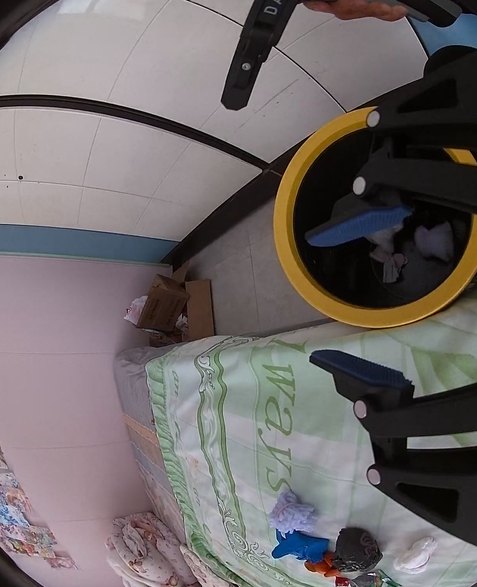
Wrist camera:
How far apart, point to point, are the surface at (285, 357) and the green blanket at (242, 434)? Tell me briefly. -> roughly 16.8 cm
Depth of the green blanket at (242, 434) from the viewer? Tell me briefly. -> Depth: 34.3 cm.
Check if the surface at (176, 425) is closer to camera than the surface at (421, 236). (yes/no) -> no
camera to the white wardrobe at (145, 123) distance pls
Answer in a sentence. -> The depth is 54.8 cm.
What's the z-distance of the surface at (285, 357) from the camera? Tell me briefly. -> Looks like 29.1 cm.
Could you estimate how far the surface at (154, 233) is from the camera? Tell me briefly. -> Estimated at 124.8 cm.
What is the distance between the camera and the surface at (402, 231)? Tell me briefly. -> Depth: 37.1 cm.
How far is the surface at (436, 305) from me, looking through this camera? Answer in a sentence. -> Its depth is about 15.6 cm.
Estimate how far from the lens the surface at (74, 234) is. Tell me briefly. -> 105.3 cm, roughly.
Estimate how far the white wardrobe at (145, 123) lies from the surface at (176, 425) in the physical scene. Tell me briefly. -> Somewhere around 86.6 cm.
